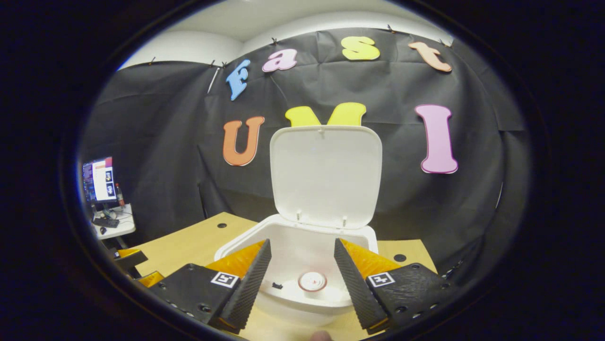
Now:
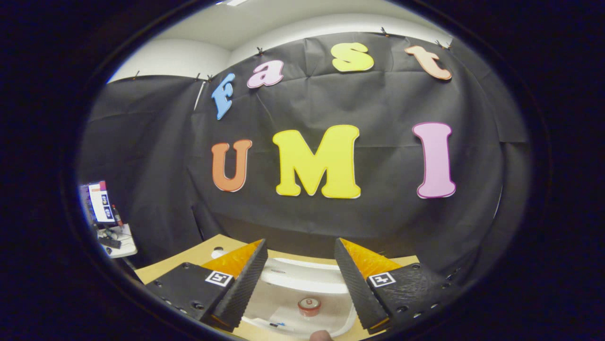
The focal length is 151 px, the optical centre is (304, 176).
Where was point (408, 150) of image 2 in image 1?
[411, 127]
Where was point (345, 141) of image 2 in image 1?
[353, 116]
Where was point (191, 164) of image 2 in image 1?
[201, 141]
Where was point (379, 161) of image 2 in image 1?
[384, 136]
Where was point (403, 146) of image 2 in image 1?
[406, 124]
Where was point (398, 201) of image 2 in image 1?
[402, 174]
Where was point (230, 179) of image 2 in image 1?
[240, 154]
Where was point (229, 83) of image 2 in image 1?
[244, 68]
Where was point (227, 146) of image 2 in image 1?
[239, 123]
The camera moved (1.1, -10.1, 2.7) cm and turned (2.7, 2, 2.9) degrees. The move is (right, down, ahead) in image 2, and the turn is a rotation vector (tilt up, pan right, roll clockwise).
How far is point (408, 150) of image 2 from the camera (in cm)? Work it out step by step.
Same point in image 1: (411, 127)
Lens distortion: too large to triangulate
Estimated depth ≈ 42.0 cm
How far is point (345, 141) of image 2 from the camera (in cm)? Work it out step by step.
Same point in image 1: (353, 116)
Lens distortion: too large to triangulate
Estimated depth ≈ 50.9 cm
